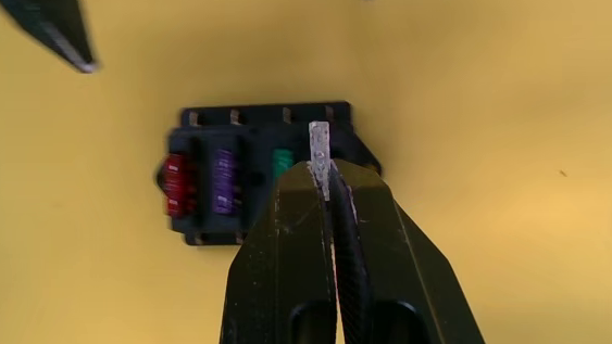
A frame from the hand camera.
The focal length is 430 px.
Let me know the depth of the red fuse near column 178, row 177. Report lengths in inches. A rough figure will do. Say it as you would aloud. six inches
